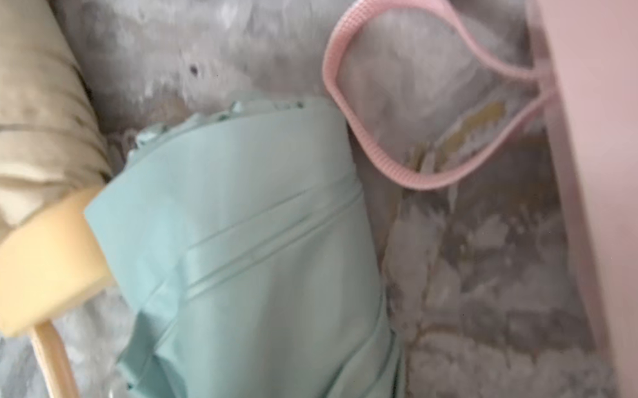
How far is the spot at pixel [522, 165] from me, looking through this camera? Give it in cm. About 9.6 cm.
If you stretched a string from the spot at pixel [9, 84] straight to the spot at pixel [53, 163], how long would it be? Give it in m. Just about 0.022 m.
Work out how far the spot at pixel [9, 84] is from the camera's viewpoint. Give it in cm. It's roughly 11.1 cm from the lens.
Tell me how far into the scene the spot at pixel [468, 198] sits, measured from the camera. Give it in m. About 0.101 m.
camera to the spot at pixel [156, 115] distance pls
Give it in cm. 13.3 cm, roughly.
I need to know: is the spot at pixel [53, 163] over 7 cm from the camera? yes
